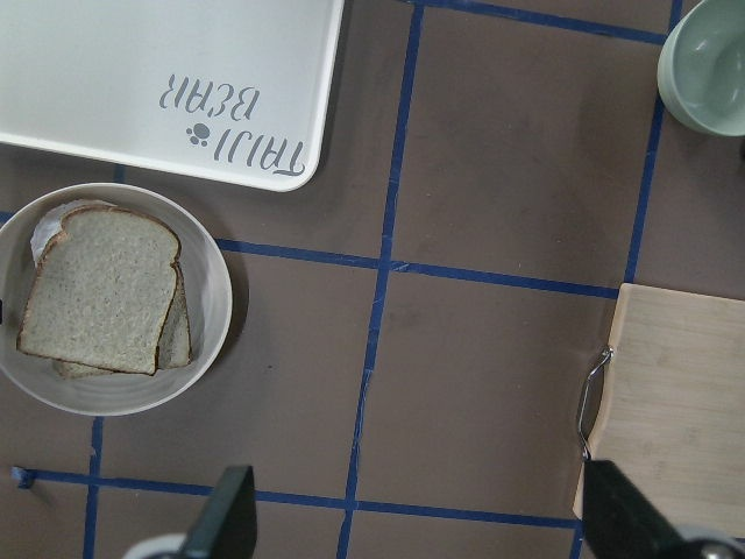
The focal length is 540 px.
how far do my fingers have to go to hit the bread at 99,303, each way
[cm] Use a full sentence.
Answer: To touch the bread at 99,303, the robot must shift its gripper 25.1 centimetres to the left, 0.9 centimetres up and 30.7 centimetres forward.
Side of the plate at 112,395 with respect to the end effector: left or right? Use a full sentence.
Answer: To center on the plate at 112,395, the arm must translate left.
What forward distance along the gripper's pointing direction separates the fingertips from the plate at 112,395 (cm)? Use a full sentence.
Answer: The gripper's remaining advance to be level with the plate at 112,395 is 32.2 centimetres.
